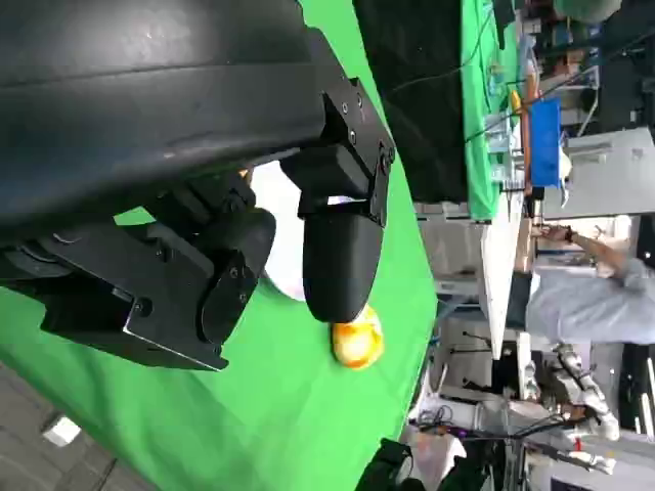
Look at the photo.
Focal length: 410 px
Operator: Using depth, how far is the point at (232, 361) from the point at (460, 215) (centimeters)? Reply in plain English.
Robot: That's roughly 106.9 cm.
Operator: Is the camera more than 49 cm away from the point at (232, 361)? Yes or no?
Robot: No
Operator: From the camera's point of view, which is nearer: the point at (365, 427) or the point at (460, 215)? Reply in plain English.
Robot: the point at (365, 427)
